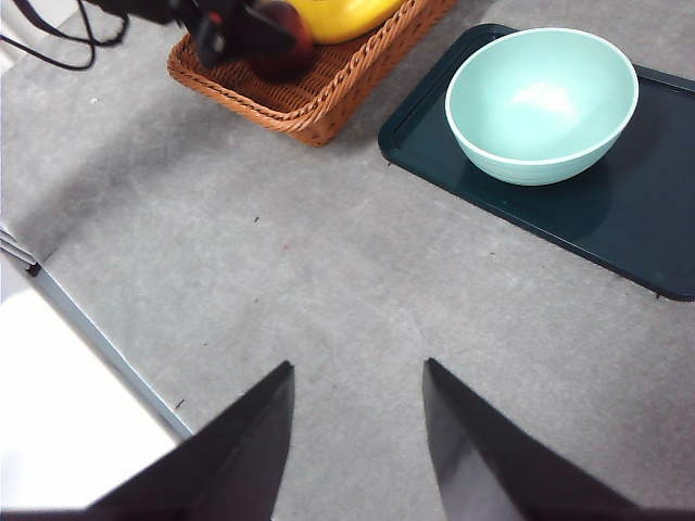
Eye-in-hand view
(1) Guess how far the point at (480, 319) is from the lens. In inches, please. Return JSON.
Solution: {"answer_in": 12.8}
(2) What's the range from the camera to the point at (387, 143) in inches? Return JSON.
Solution: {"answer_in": 16.2}
(3) What's the range from the camera to the point at (607, 45) in inches? Return JSON.
Solution: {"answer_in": 12.9}
(4) If you measured from the camera, would the point at (458, 159) or the point at (540, 470) be closer? Return JSON.
Solution: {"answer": "point at (540, 470)"}
